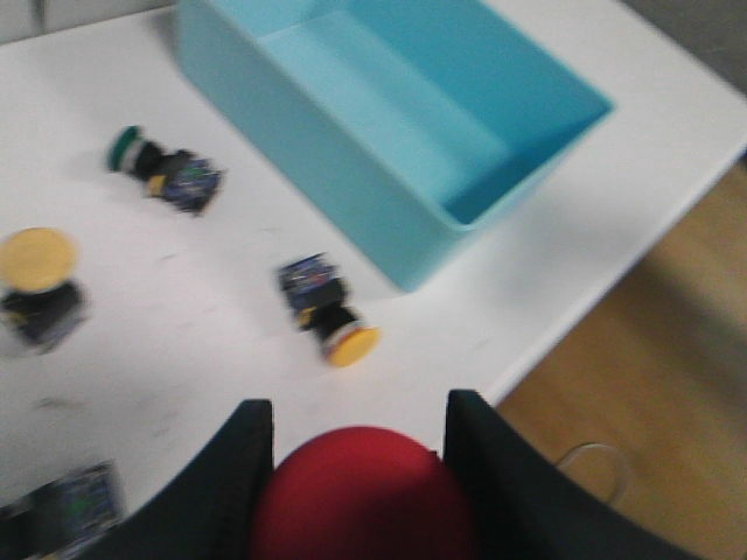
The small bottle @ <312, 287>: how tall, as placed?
approximately 3.7 cm
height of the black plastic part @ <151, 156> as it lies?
approximately 2.9 cm
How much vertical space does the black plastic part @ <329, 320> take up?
approximately 3.2 cm
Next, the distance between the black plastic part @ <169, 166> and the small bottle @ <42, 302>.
approximately 13.6 cm
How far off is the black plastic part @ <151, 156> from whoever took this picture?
approximately 41.6 cm
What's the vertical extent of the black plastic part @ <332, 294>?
approximately 3.1 cm
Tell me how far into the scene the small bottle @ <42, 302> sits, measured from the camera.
approximately 31.9 cm
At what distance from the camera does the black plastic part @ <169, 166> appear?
approximately 41.4 cm
